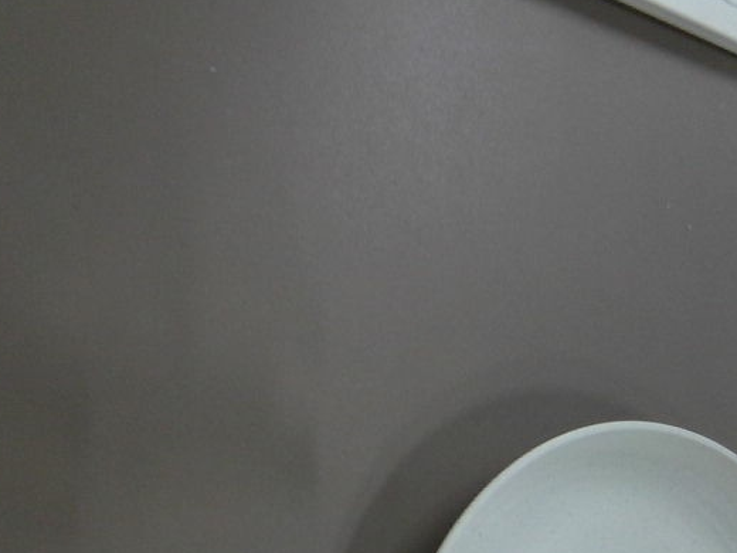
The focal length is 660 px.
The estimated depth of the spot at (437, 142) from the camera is 27.4 cm.
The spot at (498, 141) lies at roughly 28.5 cm from the camera.
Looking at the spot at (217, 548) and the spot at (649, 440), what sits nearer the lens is the spot at (217, 548).
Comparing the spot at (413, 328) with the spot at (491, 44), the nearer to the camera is the spot at (413, 328).
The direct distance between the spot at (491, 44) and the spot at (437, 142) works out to 5.8 cm.
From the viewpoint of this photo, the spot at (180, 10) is 24.9 cm away.
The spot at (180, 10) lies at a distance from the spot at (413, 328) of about 14.7 cm.
